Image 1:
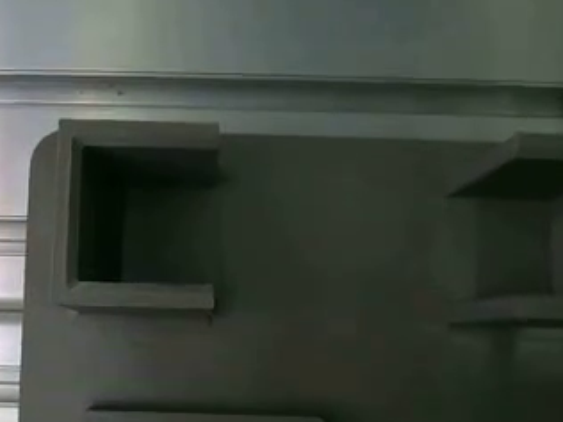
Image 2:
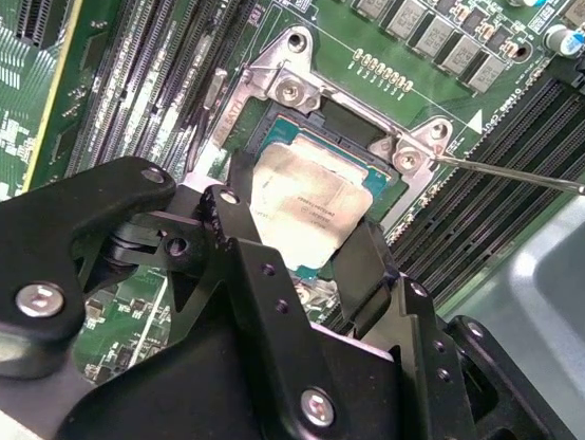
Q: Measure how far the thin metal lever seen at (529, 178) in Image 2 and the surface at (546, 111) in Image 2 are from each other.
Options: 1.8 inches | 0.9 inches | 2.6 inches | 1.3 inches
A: 1.8 inches
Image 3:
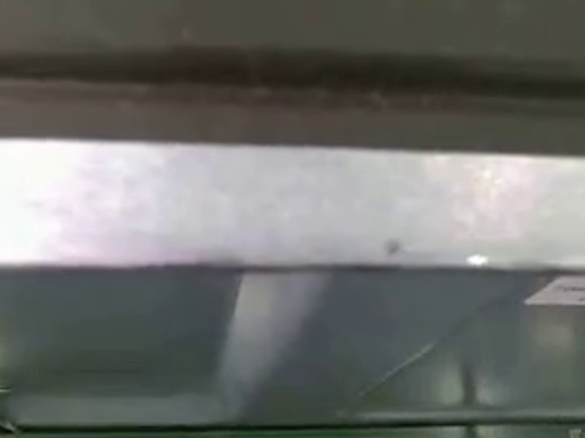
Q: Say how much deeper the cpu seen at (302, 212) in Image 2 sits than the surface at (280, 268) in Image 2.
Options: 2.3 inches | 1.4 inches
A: 2.3 inches
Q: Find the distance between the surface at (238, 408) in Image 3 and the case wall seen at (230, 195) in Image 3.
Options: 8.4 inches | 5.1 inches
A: 5.1 inches
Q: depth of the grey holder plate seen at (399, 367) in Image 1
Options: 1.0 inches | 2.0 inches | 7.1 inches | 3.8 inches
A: 7.1 inches
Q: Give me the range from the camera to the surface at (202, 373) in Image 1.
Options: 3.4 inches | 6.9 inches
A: 6.9 inches
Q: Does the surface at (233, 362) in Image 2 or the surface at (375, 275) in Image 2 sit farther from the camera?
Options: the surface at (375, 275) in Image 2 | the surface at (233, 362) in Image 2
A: the surface at (375, 275) in Image 2
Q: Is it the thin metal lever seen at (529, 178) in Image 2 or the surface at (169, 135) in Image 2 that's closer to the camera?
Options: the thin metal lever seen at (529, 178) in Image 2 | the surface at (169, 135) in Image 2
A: the thin metal lever seen at (529, 178) in Image 2
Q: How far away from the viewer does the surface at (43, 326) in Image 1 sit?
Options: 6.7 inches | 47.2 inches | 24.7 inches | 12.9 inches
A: 6.7 inches
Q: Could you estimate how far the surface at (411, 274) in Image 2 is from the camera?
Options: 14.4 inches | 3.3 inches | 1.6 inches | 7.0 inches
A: 7.0 inches
